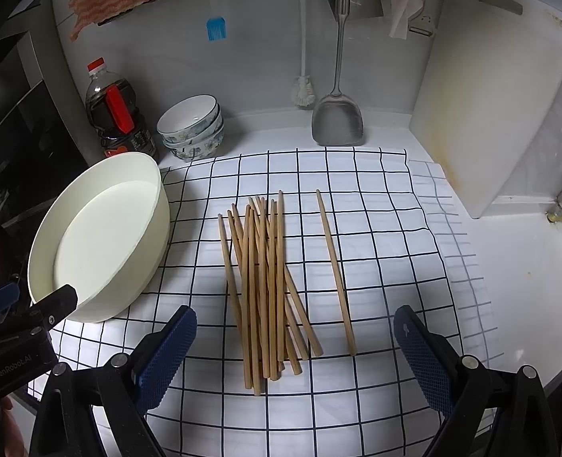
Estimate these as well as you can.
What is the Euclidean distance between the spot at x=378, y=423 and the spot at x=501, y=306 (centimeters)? 24.3
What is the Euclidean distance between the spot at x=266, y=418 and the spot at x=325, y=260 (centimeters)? 19.9
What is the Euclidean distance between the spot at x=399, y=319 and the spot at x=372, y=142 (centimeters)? 43.6
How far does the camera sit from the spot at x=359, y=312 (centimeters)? 25.9
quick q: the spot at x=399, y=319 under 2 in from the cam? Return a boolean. False
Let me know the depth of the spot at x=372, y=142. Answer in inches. 17.8
